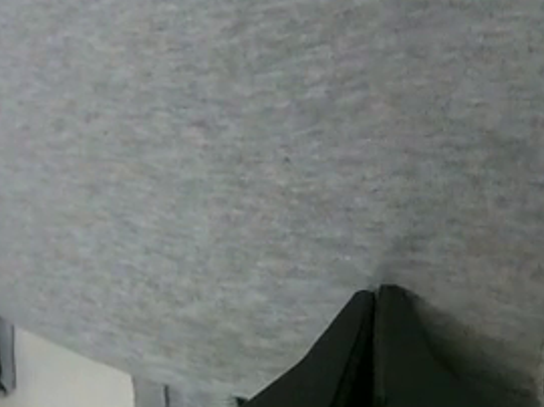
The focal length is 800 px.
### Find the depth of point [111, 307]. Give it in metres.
Somewhere near 0.231 metres.

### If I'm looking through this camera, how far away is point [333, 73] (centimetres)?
I'd say 14.8 centimetres.

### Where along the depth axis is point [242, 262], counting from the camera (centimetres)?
Approximately 18.2 centimetres.

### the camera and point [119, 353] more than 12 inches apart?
no

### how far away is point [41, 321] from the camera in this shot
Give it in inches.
That's 10.7 inches.

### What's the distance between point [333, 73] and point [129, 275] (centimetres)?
9.7 centimetres

